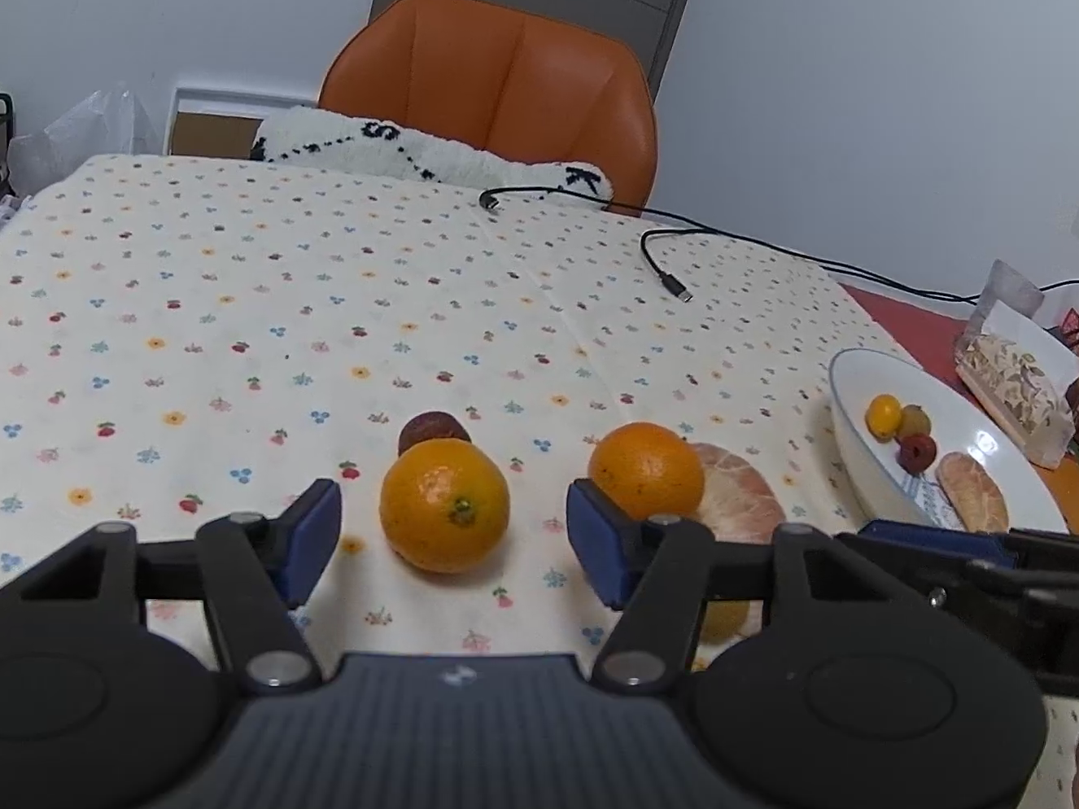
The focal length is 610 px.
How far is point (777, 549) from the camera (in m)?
0.085
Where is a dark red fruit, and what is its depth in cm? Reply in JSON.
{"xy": [918, 452], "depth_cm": 27.2}
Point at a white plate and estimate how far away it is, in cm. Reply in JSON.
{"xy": [863, 374], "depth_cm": 31.5}
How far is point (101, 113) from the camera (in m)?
1.184
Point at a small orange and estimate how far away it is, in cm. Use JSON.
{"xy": [443, 507], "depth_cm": 16.1}
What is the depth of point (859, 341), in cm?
44.8
